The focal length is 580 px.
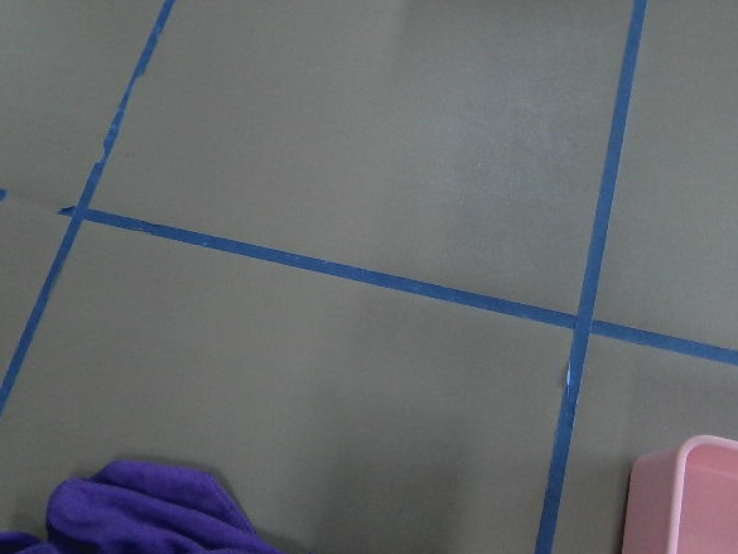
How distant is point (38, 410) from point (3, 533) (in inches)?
3.37

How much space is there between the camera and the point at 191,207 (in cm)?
47.4

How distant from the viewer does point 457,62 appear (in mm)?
482

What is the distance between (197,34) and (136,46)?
5.7 cm

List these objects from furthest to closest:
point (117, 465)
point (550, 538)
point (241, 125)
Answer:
point (241, 125), point (117, 465), point (550, 538)

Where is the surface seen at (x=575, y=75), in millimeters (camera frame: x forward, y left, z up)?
(466, -167, 163)

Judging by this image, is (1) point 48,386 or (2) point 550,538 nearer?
(2) point 550,538

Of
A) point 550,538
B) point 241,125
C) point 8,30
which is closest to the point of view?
point 550,538

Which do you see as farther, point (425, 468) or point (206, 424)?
point (206, 424)

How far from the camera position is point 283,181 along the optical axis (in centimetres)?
47.1

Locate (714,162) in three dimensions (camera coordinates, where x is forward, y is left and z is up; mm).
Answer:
(433, -260, 87)

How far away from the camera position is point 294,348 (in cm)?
43.2

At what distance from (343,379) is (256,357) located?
0.068 metres

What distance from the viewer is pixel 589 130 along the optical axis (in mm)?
452

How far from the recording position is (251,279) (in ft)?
1.481

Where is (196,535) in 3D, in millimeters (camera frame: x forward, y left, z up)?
(391, 116, -173)

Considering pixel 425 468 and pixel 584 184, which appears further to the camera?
pixel 584 184

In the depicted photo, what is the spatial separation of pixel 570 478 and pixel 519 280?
0.459ft

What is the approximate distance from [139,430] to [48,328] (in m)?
0.115

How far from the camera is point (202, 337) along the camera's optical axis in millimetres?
443

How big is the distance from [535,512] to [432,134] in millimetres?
289

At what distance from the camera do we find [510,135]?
45.9 cm

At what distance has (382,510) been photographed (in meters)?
0.395
